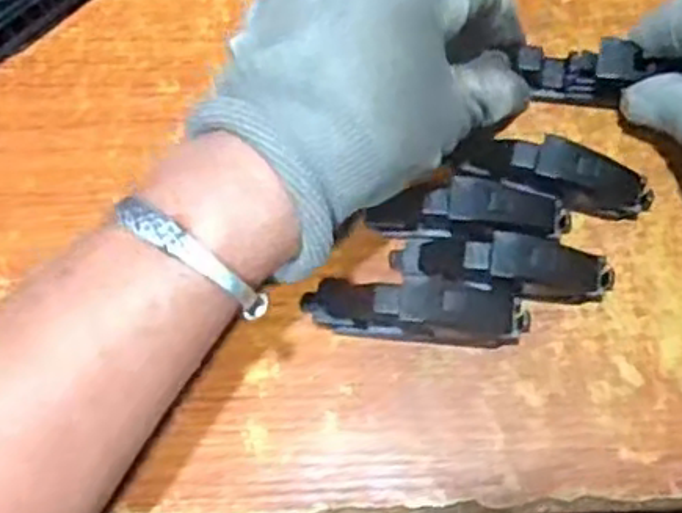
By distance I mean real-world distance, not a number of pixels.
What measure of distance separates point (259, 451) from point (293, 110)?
0.12 meters

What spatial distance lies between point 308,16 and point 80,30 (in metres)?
0.14

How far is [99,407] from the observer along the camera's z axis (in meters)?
0.27

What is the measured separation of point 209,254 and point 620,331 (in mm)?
157

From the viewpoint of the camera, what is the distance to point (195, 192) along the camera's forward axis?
0.934 feet

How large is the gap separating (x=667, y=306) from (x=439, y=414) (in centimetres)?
9.6

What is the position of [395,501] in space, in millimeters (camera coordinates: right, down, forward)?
(20, 85, 324)

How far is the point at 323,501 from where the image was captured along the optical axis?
32.7 centimetres

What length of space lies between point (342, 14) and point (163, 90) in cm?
11.7

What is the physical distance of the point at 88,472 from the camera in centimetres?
27.5

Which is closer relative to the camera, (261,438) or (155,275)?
(155,275)

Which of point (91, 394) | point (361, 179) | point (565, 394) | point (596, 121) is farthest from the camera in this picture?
point (596, 121)

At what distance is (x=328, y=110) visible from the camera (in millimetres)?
289

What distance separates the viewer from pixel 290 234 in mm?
288

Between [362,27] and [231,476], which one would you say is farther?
[231,476]

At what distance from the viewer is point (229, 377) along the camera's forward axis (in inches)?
13.58

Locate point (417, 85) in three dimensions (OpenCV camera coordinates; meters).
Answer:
(0.026, -0.058, 0.304)

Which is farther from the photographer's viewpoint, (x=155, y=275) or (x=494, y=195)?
(x=494, y=195)

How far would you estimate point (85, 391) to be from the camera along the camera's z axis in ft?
0.88

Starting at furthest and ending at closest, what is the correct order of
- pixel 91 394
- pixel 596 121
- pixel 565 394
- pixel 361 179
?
pixel 596 121 > pixel 565 394 > pixel 361 179 > pixel 91 394

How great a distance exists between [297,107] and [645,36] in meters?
0.14

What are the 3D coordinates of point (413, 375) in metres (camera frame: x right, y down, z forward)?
(0.027, 0.044, 0.340)

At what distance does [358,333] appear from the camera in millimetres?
344
